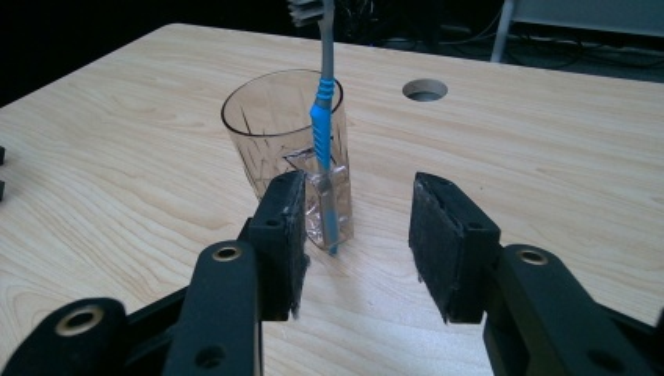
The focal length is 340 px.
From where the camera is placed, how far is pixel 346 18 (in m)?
1.694

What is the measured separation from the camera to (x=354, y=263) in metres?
0.239

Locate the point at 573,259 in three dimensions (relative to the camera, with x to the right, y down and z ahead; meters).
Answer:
(0.159, 0.047, 0.222)

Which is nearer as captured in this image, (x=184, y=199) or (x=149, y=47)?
(x=184, y=199)

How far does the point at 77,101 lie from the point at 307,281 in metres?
0.462

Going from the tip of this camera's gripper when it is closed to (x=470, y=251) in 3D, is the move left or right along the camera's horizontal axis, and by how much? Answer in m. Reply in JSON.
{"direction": "right", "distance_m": 0.022}

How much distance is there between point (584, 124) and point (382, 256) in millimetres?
236

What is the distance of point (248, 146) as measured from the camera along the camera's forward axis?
7.73 inches

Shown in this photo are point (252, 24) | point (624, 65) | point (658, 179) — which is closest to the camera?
point (658, 179)

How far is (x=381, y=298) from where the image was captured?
21.9 cm

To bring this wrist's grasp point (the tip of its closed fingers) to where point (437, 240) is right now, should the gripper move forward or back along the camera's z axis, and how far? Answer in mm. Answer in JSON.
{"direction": "back", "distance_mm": 27}

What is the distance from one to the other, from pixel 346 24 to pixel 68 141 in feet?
5.134

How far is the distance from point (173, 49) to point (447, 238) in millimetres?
620

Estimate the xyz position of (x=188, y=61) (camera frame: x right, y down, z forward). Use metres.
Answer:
(-0.221, -0.195, 0.525)

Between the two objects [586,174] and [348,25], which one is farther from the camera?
[348,25]

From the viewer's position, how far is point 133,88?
48.2 centimetres

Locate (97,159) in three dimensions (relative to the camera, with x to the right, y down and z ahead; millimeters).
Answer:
(-257, -32, 373)

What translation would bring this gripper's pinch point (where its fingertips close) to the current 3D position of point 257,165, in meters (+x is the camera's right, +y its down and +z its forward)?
(-0.054, -0.020, 0.095)

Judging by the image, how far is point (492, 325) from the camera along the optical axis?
7.2cm

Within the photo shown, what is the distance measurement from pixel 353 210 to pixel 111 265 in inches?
7.69

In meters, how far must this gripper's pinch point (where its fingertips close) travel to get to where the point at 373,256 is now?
0.138

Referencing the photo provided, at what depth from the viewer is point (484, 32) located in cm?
179.4

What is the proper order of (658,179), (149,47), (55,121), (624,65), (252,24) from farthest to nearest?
1. (624,65)
2. (252,24)
3. (149,47)
4. (55,121)
5. (658,179)

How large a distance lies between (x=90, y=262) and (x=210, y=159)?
136 mm

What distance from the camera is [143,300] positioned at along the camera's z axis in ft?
0.791

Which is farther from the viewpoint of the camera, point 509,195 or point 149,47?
point 149,47

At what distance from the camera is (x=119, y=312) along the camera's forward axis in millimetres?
59
